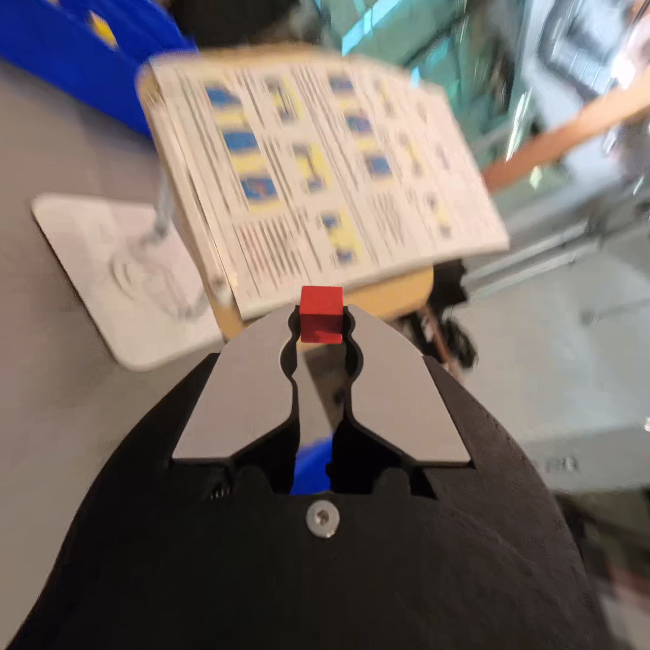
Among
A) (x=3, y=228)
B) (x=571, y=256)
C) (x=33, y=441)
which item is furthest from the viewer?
(x=571, y=256)

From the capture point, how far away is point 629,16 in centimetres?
242.4

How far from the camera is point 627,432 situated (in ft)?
12.201

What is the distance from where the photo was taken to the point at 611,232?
295.9 centimetres

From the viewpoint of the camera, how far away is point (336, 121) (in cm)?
32.0

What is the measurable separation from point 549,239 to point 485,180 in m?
1.904

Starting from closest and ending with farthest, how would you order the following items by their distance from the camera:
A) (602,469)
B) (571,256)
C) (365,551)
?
(365,551) < (571,256) < (602,469)

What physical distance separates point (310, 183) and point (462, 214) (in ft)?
0.677

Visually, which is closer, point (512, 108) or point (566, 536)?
point (566, 536)

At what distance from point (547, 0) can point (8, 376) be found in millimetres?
4194

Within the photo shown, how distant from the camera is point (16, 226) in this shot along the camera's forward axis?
0.281 metres

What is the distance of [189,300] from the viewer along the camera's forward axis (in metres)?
0.410

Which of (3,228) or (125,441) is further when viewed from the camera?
(3,228)

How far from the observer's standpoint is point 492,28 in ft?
11.210

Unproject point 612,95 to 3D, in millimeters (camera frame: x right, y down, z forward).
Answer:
(1908, -1522, 1847)

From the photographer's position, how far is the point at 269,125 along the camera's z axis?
29.9 cm

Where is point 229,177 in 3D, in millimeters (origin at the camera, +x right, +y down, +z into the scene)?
(-95, -147, 274)

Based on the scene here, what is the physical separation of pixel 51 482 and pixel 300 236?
308 mm

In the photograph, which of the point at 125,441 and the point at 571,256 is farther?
the point at 571,256

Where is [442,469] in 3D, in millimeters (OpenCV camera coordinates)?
(26, 32, 62)

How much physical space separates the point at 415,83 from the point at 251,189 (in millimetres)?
332

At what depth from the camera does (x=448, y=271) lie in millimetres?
1582

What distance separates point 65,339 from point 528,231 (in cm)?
461.9
